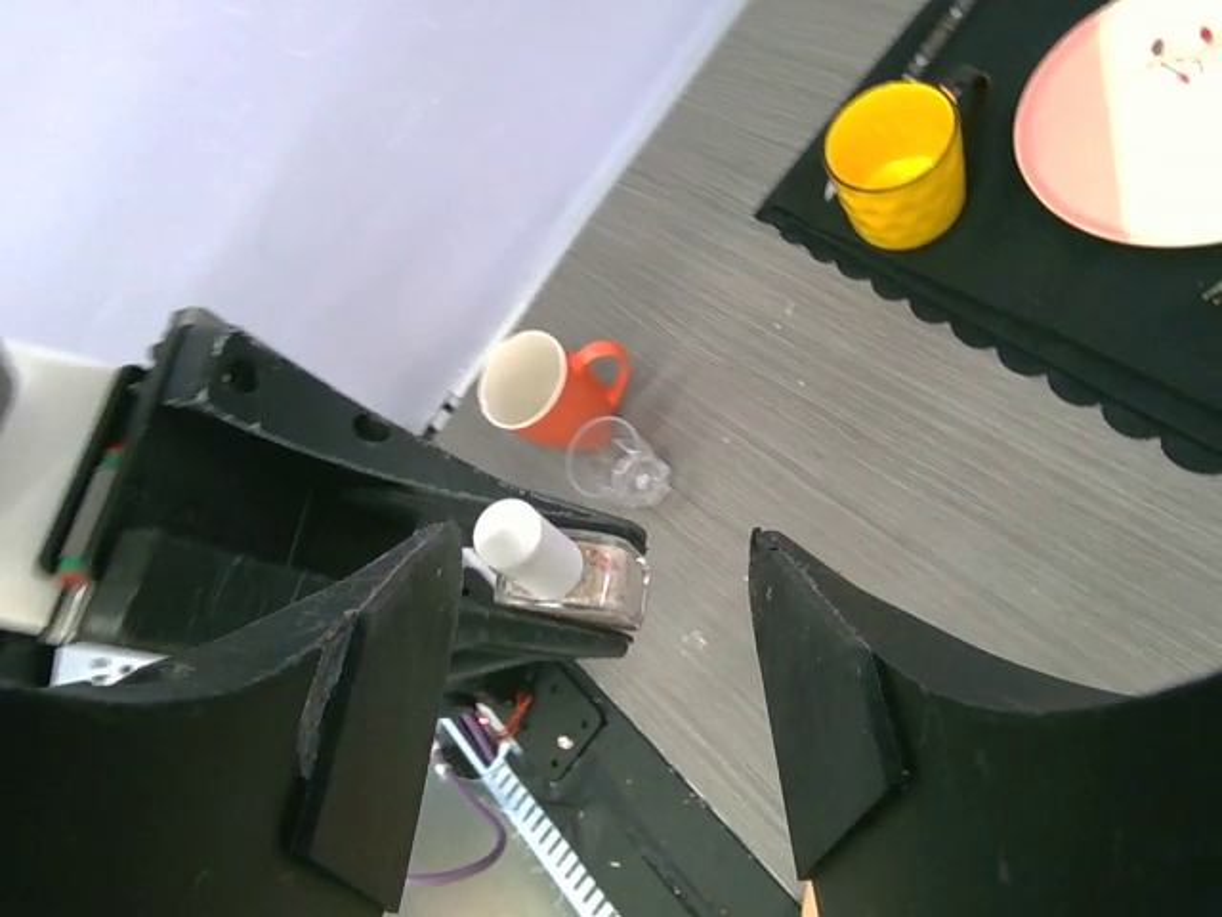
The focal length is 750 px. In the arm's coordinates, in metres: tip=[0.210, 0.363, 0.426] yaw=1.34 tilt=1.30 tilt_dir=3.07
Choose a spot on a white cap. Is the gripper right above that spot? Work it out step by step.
White cap: pixel (516, 539)
Going straight down, the gripper lands at: (918, 693)
Offset right in the picture ~ -0.021 m
Offset up in the picture ~ 0.004 m
Picture right, in the arm's axes = (cos(yaw), sin(yaw)) = (cos(1.34), sin(1.34)) = (0.229, 0.973)
Picture up, in the arm's axes = (-sin(yaw), cos(yaw)) = (-0.973, 0.229)
Move = offset right * picture right + offset up * picture up = -0.021 * (0.229, 0.973) + 0.004 * (-0.973, 0.229) = (-0.009, -0.020) m
Goal = tip + move = (0.210, 0.363) + (-0.009, -0.020) = (0.201, 0.343) m
Distance to move = sqrt((-0.009)**2 + (-0.020)**2) = 0.022 m
Lined up (within 0.02 m)? 0.022 >= 0.02, so no
